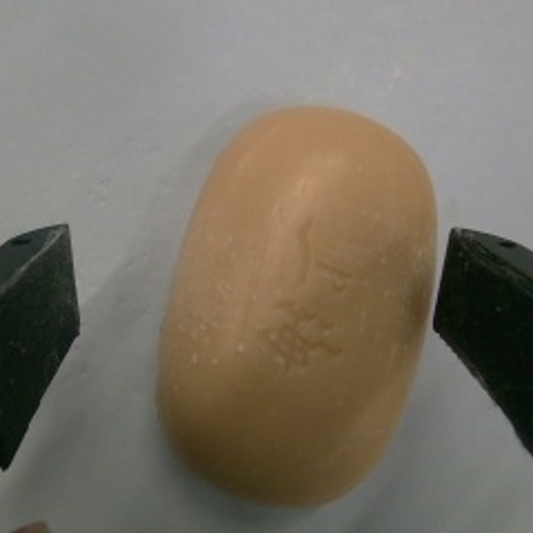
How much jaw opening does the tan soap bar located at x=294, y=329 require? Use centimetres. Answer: 5.5
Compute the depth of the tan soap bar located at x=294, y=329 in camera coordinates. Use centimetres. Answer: 10.1
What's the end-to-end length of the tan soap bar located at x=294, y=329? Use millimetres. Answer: 92
